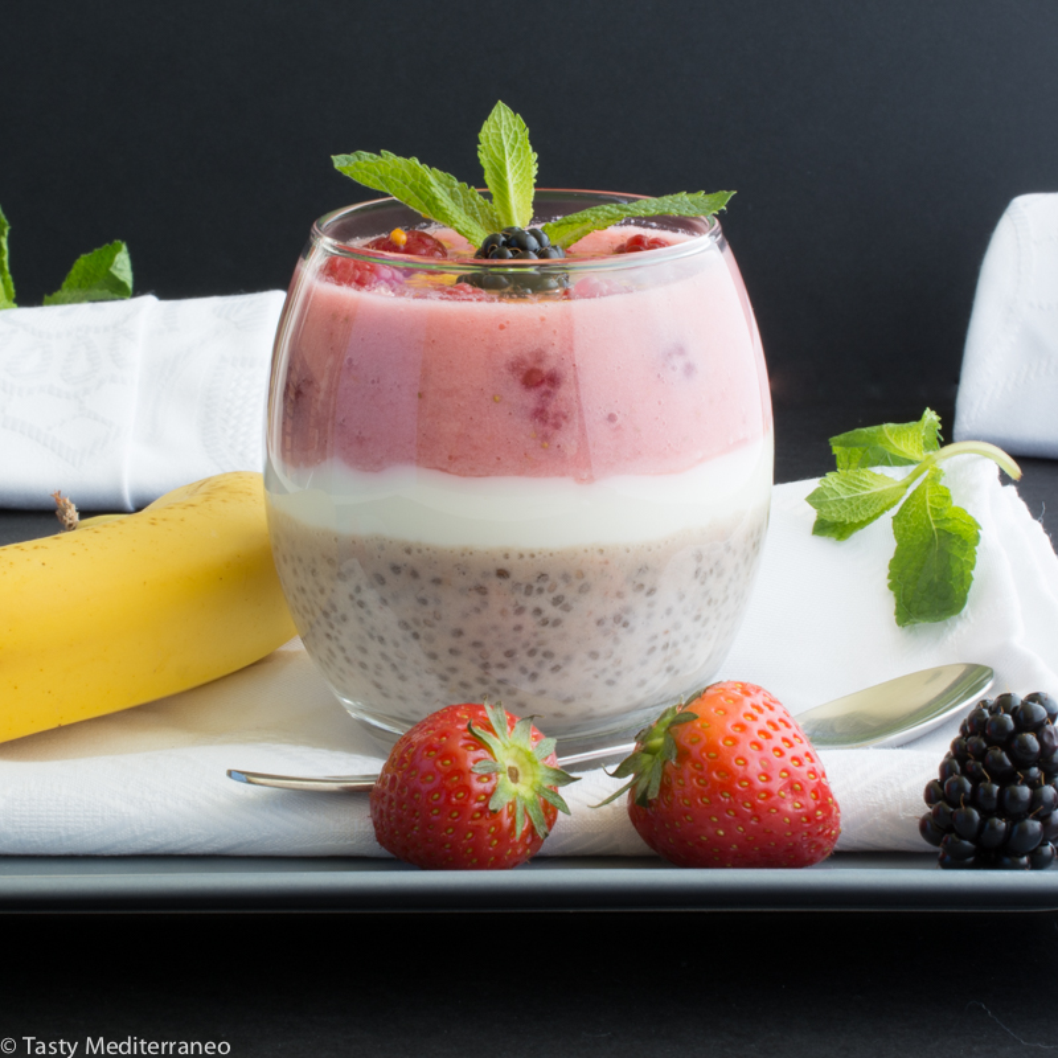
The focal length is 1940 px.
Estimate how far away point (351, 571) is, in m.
0.333
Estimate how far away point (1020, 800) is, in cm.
29.8
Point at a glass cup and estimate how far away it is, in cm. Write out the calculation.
Pixel: (519, 472)
Opposite edges: (388, 199), (626, 734)
Apparent span = sqrt((626 - 388)**2 + (734 - 199)**2) = 586 px
Physical span ~ 9.8 cm
Depth = focal length * physical span / apparent span = 1940 * 9.8 / 586 = 32.4 cm
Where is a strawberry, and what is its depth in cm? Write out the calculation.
Pixel: (729, 784)
Opposite edges: (634, 753), (837, 821)
Apparent span = sqrt((837 - 634)**2 + (821 - 753)**2) = 214 px
Physical span ~ 3.3 cm
Depth = focal length * physical span / apparent span = 1940 * 3.3 / 214 = 29.9 cm
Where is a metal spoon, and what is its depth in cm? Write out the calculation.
Pixel: (820, 722)
Opposite edges: (228, 775), (989, 685)
Apparent span = sqrt((989 - 228)**2 + (775 - 685)**2) = 766 px
Physical span ~ 13.8 cm
Depth = focal length * physical span / apparent span = 1940 * 13.8 / 766 = 35.0 cm
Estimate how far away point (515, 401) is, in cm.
31.4
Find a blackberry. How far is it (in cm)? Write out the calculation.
Pixel: (519, 251)
Opposite edges: (460, 277), (565, 255)
Apparent span = sqrt((565 - 460)**2 + (277 - 255)**2) = 107 px
Physical span ~ 1.8 cm
Depth = focal length * physical span / apparent span = 1940 * 1.8 / 107 = 32.6 cm
